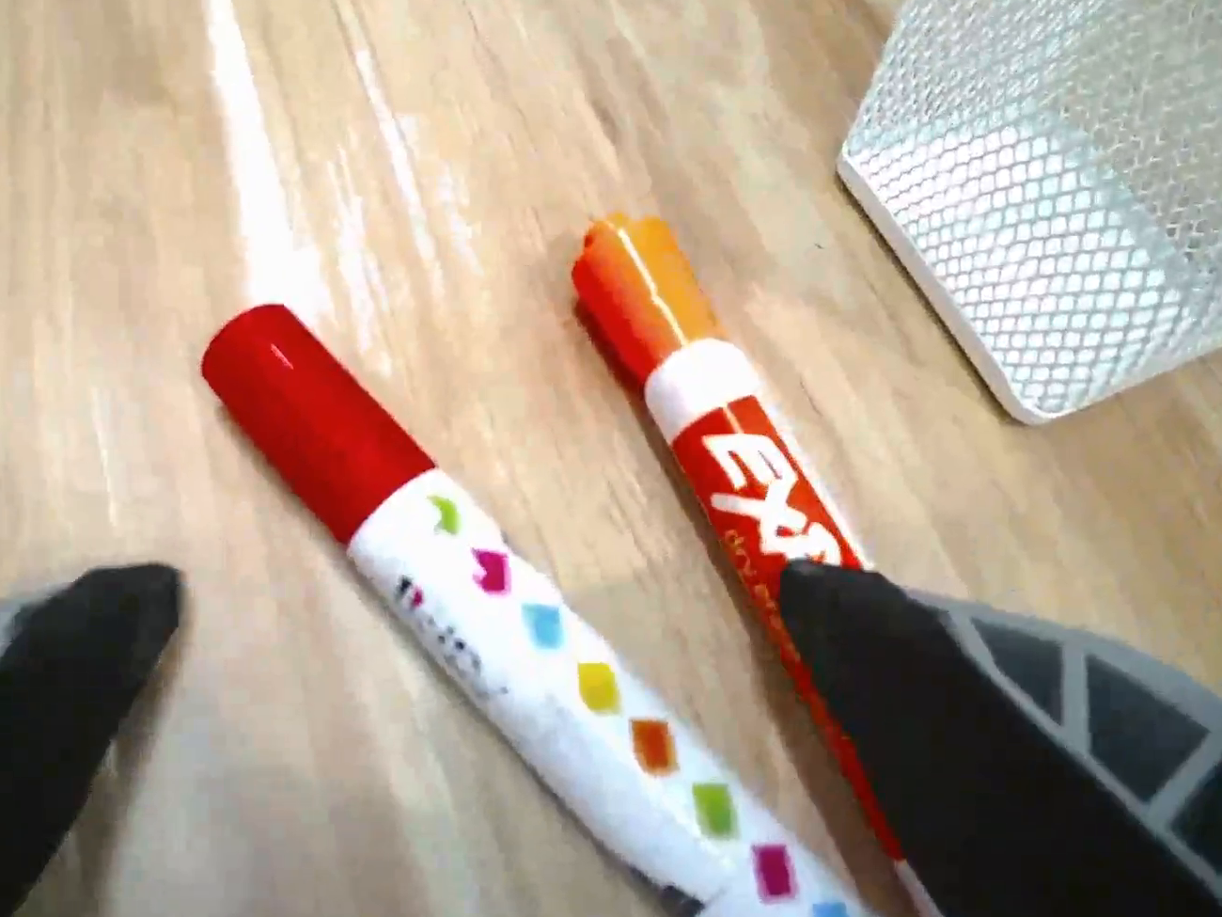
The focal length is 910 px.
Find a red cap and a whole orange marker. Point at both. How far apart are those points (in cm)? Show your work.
Red cap: pixel (314, 422), depth ≈ 12.3 cm
Whole orange marker: pixel (765, 506), depth ≈ 12.9 cm
Gap across the image ≈ 6.4 cm
Depth gap = 12.9 − 12.3 = 0.6 cm
Distance = √(gap across the image² + depth gap²) = √(6.4² + 0.6²) = 6.4 cm
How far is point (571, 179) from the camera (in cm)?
17.7
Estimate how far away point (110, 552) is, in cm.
12.4
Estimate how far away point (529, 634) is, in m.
0.110
